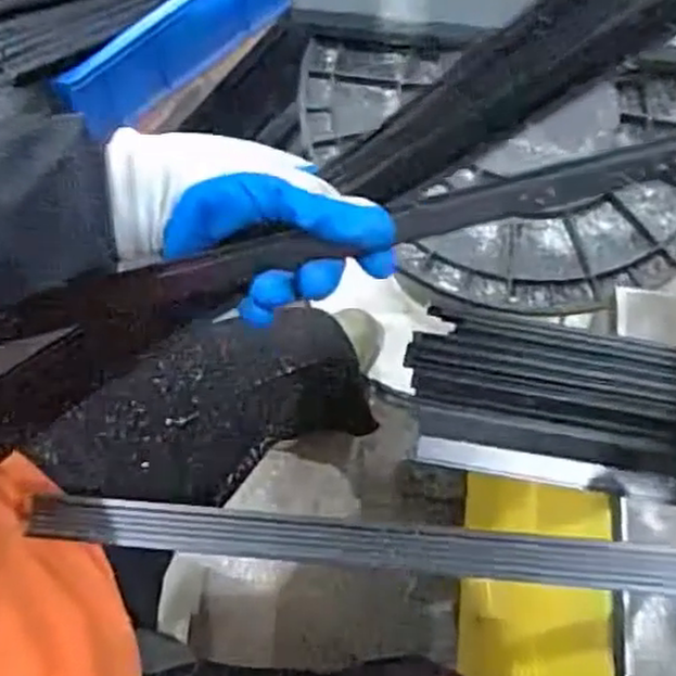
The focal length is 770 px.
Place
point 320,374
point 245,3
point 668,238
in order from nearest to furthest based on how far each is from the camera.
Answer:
point 320,374
point 668,238
point 245,3

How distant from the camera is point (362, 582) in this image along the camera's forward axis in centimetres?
111.3

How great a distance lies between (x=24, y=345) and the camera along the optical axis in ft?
1.315

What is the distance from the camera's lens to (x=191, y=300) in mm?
415

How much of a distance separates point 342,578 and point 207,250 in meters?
0.807

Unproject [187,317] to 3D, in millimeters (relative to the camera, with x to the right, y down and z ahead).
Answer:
(-82, -12, 420)

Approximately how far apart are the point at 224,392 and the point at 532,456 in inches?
9.57

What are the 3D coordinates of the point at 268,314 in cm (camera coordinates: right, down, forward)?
(-3.6, -1.3, 40.0)

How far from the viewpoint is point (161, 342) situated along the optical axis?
1.394 feet

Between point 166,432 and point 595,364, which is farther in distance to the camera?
point 166,432

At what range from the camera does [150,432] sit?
0.567 metres

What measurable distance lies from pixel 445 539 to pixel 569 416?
0.198 m

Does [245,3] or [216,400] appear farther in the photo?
[245,3]

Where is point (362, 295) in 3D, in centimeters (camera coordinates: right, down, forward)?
(4.0, -6.9, 121.7)

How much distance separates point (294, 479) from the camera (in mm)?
1153

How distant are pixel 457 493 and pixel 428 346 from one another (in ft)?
2.217

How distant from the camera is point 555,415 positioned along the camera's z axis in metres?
0.493

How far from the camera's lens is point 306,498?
3.755 ft

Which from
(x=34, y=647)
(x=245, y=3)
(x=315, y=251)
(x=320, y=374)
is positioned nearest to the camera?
(x=34, y=647)

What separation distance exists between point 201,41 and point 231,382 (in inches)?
28.45

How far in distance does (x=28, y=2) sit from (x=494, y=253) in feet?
2.308

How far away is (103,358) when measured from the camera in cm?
42.2

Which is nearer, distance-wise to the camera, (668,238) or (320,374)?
(320,374)
